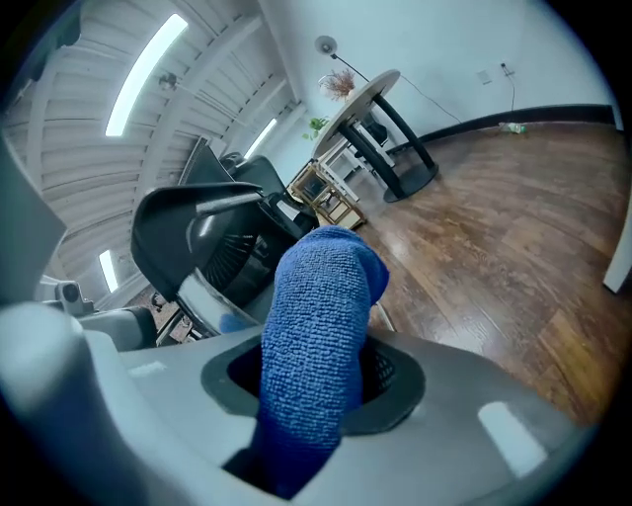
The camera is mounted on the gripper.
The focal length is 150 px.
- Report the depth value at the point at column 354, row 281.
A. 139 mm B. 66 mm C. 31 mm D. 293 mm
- B
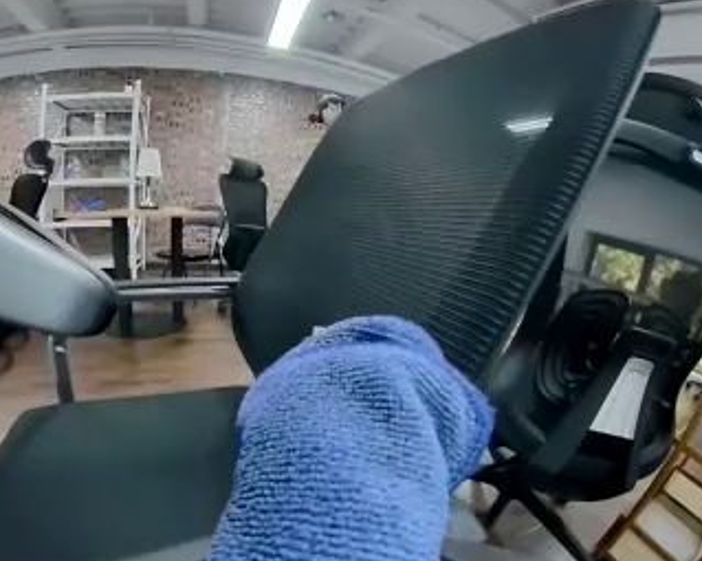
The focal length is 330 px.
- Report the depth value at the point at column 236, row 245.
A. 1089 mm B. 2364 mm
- B
